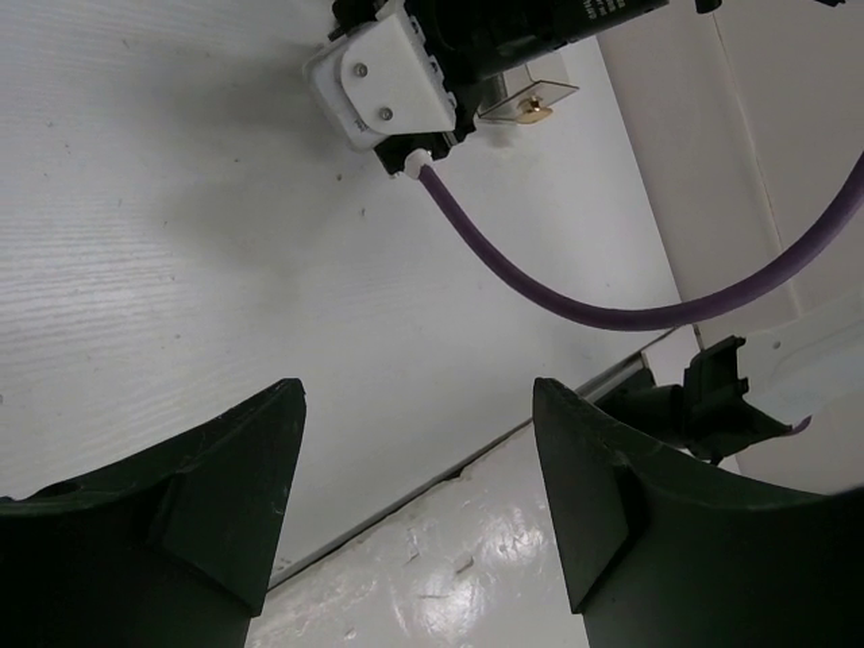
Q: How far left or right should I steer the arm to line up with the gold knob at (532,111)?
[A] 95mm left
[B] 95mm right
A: B
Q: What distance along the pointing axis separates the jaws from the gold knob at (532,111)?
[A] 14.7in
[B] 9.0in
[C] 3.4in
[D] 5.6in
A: A
